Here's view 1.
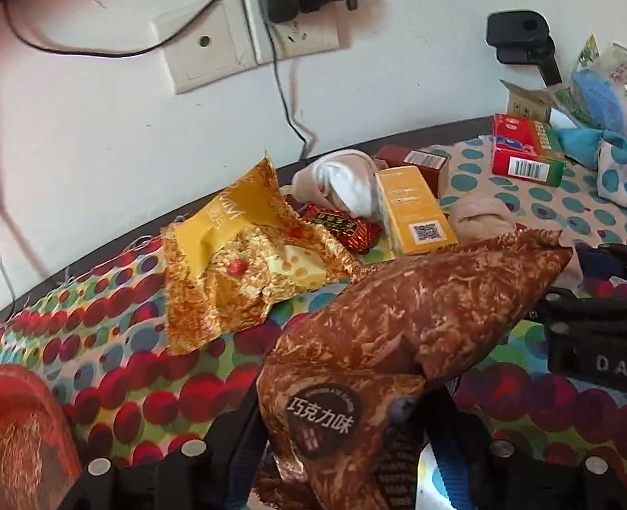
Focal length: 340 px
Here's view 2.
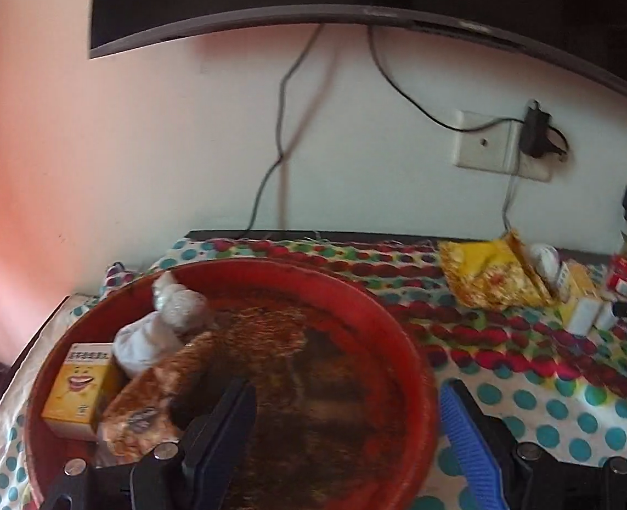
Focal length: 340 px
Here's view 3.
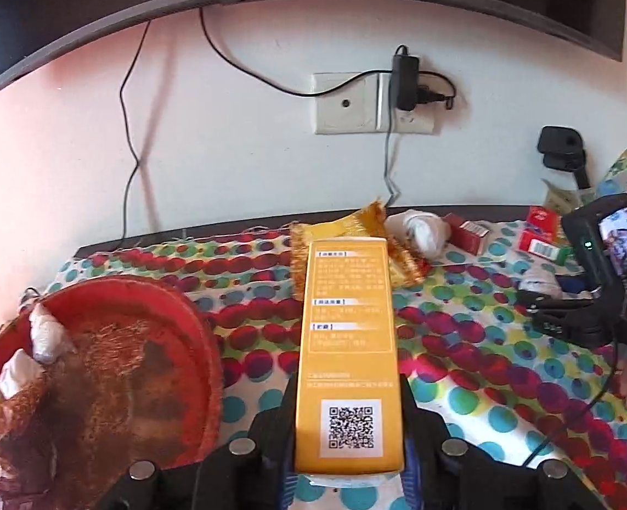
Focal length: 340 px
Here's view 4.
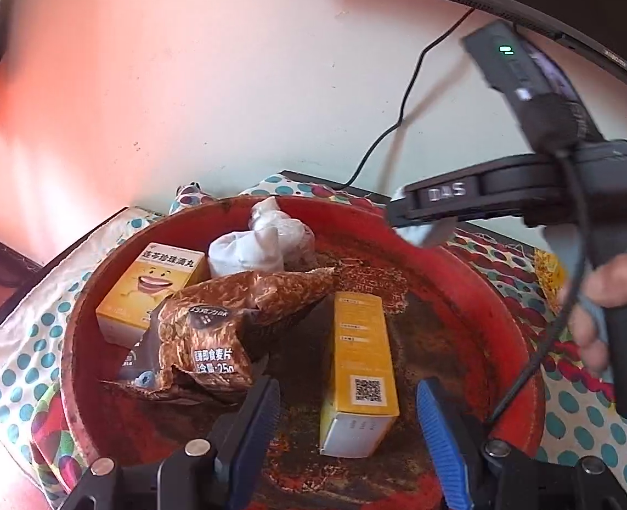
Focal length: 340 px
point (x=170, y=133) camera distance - 22 inches
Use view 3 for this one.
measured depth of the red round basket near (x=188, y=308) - 11 inches
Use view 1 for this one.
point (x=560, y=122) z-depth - 13 inches
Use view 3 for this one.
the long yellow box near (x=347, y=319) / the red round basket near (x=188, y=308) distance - 9 inches
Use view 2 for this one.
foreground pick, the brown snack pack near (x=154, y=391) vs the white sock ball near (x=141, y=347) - the brown snack pack
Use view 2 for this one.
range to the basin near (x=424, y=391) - 8 inches
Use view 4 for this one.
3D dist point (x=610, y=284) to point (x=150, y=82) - 27 inches
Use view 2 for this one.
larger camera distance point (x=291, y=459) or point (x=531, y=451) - point (x=291, y=459)
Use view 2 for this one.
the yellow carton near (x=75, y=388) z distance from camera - 8 inches
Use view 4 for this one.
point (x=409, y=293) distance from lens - 12 inches
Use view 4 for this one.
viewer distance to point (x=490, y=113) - 16 inches
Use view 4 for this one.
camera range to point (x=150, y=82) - 21 inches
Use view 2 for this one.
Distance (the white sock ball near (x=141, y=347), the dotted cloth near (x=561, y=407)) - 15 inches
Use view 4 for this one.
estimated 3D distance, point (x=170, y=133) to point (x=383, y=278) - 19 inches
